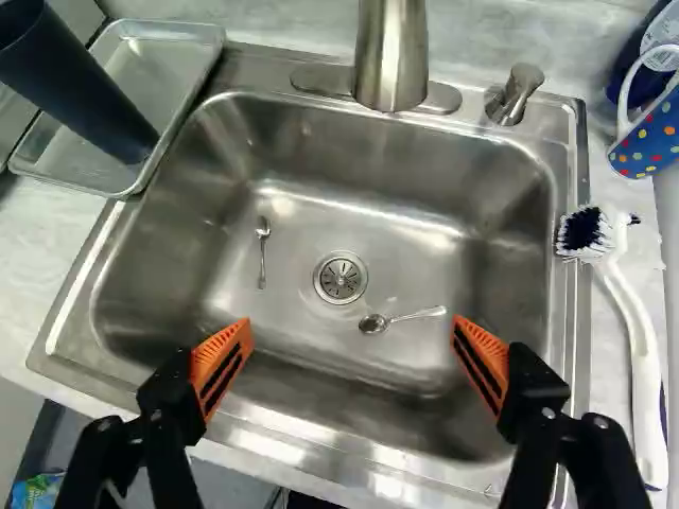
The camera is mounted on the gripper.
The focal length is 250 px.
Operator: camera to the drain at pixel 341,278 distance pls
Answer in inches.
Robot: 21.3 in.
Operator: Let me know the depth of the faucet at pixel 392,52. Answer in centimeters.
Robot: 14.9 cm.
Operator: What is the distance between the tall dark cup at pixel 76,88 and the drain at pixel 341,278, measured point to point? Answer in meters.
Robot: 0.450 m.
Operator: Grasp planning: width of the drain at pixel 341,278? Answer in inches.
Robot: 4.6 in.
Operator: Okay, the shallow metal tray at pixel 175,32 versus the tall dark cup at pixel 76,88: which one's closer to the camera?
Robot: The tall dark cup.
